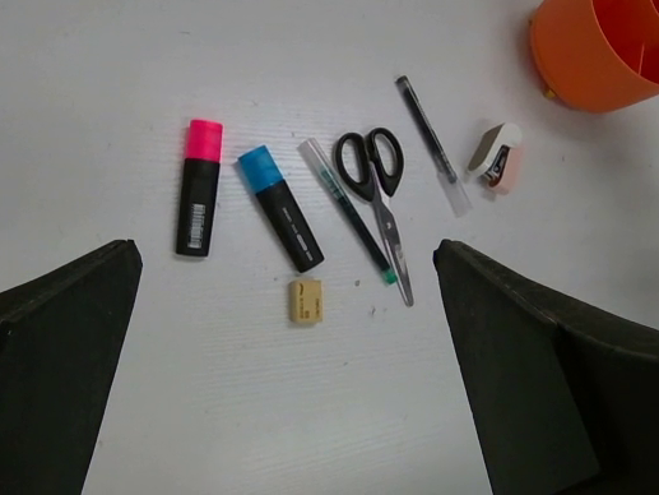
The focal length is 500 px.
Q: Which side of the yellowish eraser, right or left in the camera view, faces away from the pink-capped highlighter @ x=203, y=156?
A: right
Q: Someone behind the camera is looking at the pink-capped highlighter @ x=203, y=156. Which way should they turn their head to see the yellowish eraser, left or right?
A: right
